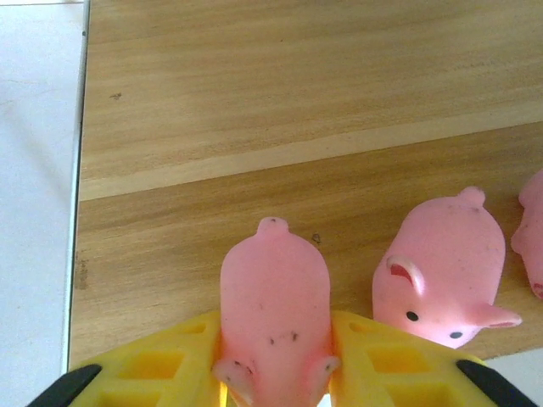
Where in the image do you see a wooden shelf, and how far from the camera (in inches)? (254, 127), 5.4 inches
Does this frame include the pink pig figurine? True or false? true
